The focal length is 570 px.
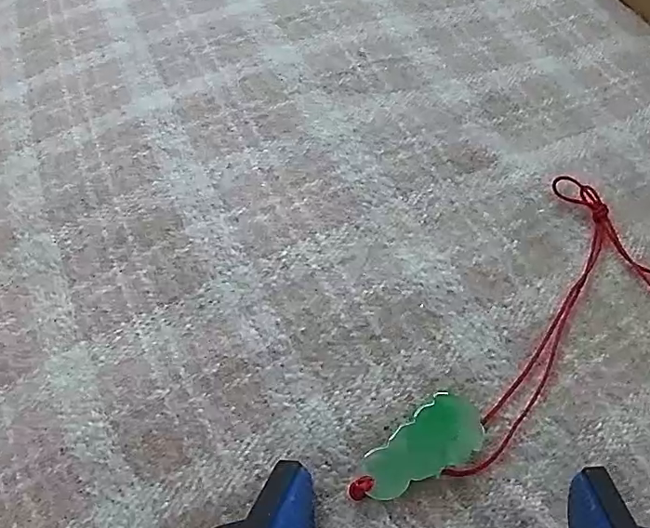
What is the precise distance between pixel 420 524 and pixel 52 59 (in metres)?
0.208

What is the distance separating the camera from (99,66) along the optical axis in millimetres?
195

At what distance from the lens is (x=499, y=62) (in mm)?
199

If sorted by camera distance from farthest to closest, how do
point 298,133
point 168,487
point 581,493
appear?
1. point 298,133
2. point 168,487
3. point 581,493

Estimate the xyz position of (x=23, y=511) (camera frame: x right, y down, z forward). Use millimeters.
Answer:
(-75, 55, 115)

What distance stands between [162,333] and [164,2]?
15.2 cm

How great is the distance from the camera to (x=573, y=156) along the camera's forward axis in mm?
174

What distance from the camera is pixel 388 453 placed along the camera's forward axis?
0.402ft

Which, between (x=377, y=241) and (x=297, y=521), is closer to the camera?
(x=297, y=521)

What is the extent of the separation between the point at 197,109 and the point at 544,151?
113 millimetres

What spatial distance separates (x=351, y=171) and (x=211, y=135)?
0.046 meters

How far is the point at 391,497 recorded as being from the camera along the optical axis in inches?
4.62

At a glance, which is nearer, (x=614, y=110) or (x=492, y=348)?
(x=492, y=348)

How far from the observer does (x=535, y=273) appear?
0.491 feet

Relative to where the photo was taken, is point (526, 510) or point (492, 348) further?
point (492, 348)

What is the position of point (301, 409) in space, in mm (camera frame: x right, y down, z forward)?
(-6, 33, 130)

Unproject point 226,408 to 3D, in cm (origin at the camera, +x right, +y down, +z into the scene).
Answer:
(-2.4, 3.3, 13.0)

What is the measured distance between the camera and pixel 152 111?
7.13 inches

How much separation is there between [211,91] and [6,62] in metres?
0.099

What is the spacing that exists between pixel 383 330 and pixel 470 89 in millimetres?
98

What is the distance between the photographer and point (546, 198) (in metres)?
0.164

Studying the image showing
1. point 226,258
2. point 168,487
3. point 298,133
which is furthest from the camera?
point 298,133

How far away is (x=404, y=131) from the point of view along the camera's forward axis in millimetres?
176
